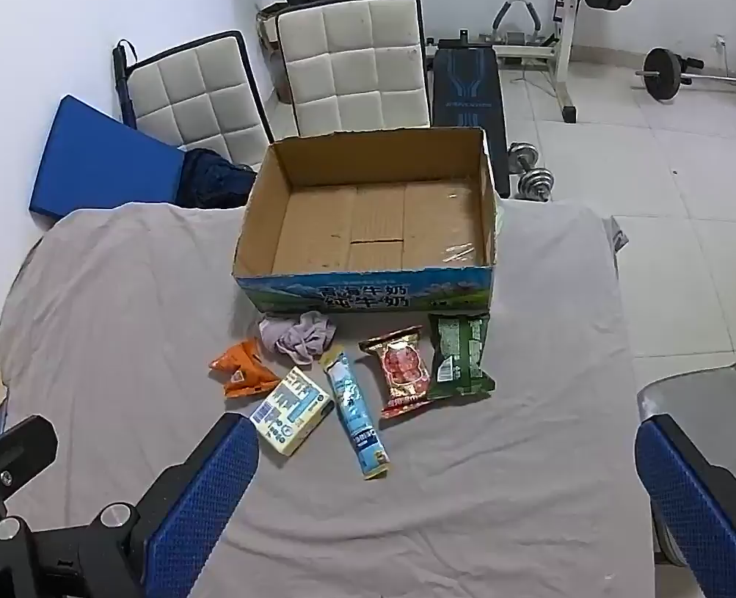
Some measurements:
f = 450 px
The orange snack bag at pixel x=241, y=366 — depth in cm?
56.4
Find the distance between the red packet at pixel x=403, y=370 and the camera. Use cm.
54.5
Ranking the point at x=184, y=427 and the open cardboard box at pixel x=370, y=223 by distance from the camera, which comes out farther?
open cardboard box at pixel x=370, y=223
